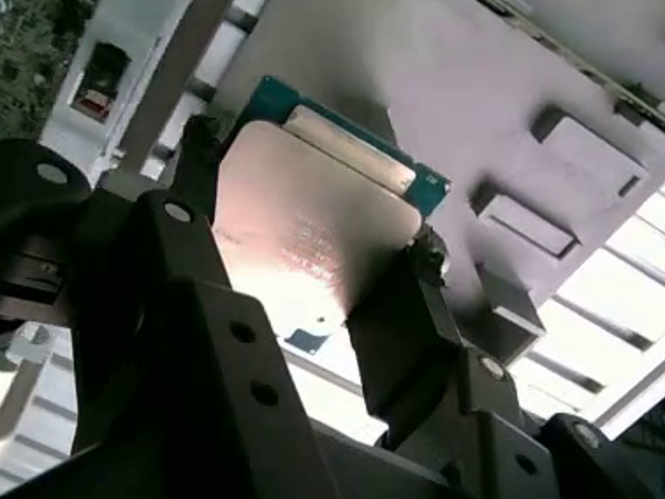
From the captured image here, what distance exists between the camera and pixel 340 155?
139 mm

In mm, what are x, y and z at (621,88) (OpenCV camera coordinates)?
(131, -73, 338)

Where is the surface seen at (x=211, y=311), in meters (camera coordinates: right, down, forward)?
(-0.015, 0.008, 0.085)

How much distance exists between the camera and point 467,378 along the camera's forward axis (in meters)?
0.117

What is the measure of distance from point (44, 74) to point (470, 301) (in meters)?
0.257

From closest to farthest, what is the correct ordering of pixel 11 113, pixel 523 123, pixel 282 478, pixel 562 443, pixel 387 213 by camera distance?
pixel 282 478, pixel 562 443, pixel 387 213, pixel 11 113, pixel 523 123

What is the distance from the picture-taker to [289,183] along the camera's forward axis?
0.139 metres

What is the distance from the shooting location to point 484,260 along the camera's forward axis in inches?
15.54

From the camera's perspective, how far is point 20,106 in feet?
1.054

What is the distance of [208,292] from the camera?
0.290 ft

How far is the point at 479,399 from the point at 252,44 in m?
0.257

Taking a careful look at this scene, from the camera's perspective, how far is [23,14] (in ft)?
0.988

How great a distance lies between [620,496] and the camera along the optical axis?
0.331ft

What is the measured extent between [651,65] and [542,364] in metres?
0.186

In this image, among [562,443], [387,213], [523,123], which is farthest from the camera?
[523,123]

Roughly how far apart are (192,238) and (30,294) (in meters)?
0.025

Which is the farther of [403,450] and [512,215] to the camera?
[512,215]

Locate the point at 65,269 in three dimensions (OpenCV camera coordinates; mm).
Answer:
(-40, 3, 101)

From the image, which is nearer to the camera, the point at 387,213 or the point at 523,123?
the point at 387,213

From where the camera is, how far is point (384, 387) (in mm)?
137

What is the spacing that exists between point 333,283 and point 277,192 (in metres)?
0.025

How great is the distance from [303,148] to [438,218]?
253 mm
